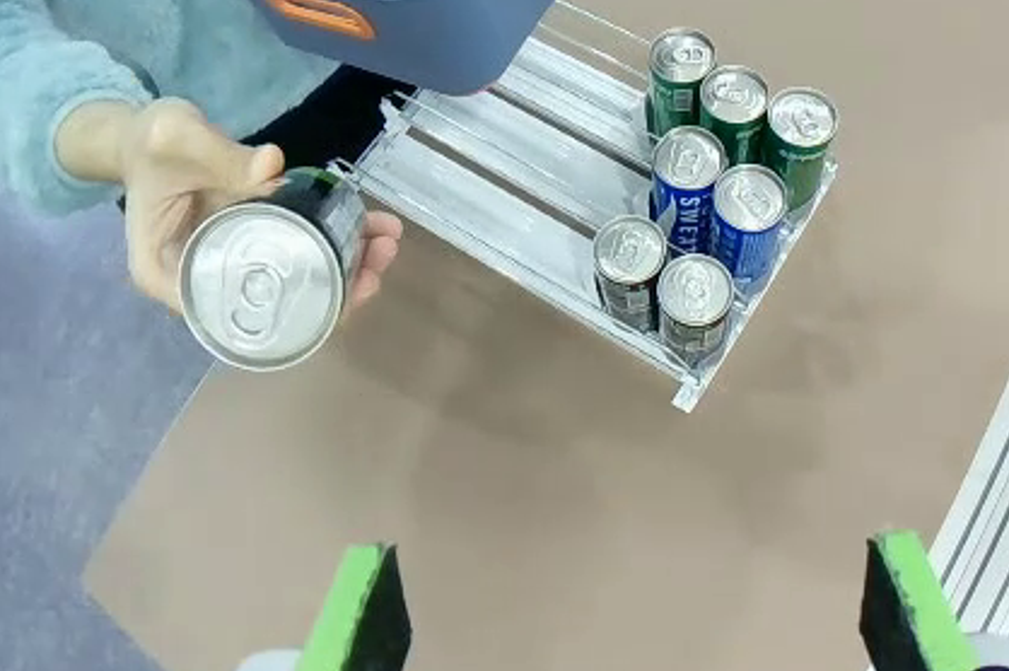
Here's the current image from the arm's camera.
Does the width of the black aluminium drink can at pixel (628, 242) exceed 3 cm? Yes or no?
yes
If you measured from the camera, would the blue bin or the black aluminium drink can at pixel (628, 242) be closer?
the blue bin
